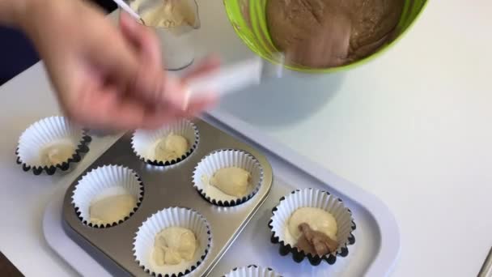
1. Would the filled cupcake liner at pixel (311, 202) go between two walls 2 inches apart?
No.
